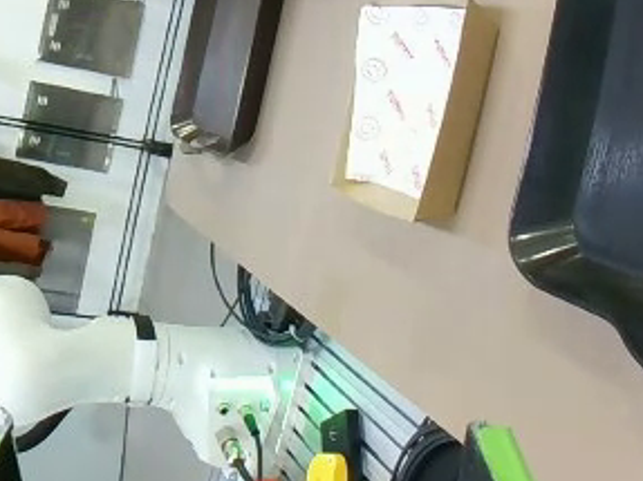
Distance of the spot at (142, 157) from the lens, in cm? 437.9cm
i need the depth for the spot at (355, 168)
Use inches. 23.7in
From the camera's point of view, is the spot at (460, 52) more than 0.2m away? yes
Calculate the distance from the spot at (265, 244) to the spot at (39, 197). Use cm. 364.2cm
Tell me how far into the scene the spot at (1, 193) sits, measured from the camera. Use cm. 399.7cm
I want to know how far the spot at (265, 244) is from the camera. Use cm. 79.4cm
